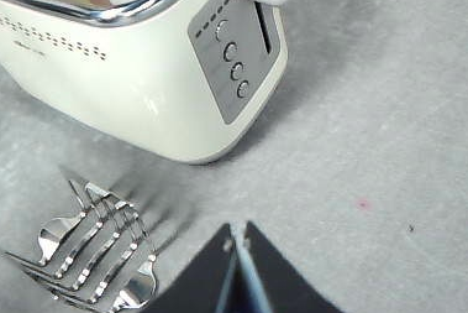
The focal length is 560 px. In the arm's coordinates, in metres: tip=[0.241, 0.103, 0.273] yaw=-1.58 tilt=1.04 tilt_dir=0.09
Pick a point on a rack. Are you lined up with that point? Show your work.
Rack: pixel (93, 256)
Spot straight below the gripper: below the picture
Gap right in the picture ~ -0.152 m
Gap up in the picture ~ 0.132 m
Picture right, in the arm's axes = (cos(yaw), sin(yaw)) = (cos(-1.58), sin(-1.58)) = (-0.009, -1.000)
Picture up, in the arm's axes = (-sin(yaw), cos(yaw)) = (1.000, -0.009)
Move = gap right * picture right + gap up * picture up = -0.152 * (-0.009, -1.000) + 0.132 * (1.000, -0.009) = (0.133, 0.151) m
Target = tip + move = (0.241, 0.103) + (0.133, 0.151) = (0.374, 0.254) m
Distance to move = sqrt(0.133**2 + 0.151**2) = 0.201 m
Lined up (within 0.02 m)? 0.201 >= 0.02, so no
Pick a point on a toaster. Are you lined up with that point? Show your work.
Toaster: pixel (142, 45)
Spot straight below the gripper: below the picture
Gap right in the picture ~ -0.073 m
Gap up in the picture ~ 0.184 m
Picture right, in the arm's axes = (cos(yaw), sin(yaw)) = (cos(-1.58), sin(-1.58)) = (-0.009, -1.000)
Picture up, in the arm's axes = (-sin(yaw), cos(yaw)) = (1.000, -0.009)
Move = gap right * picture right + gap up * picture up = -0.073 * (-0.009, -1.000) + 0.184 * (1.000, -0.009) = (0.185, 0.071) m
Target = tip + move = (0.241, 0.103) + (0.185, 0.071) = (0.426, 0.174) m
Distance to move = sqrt(0.185**2 + 0.071**2) = 0.198 m
Lined up (within 0.02 m)? 0.198 >= 0.02, so no
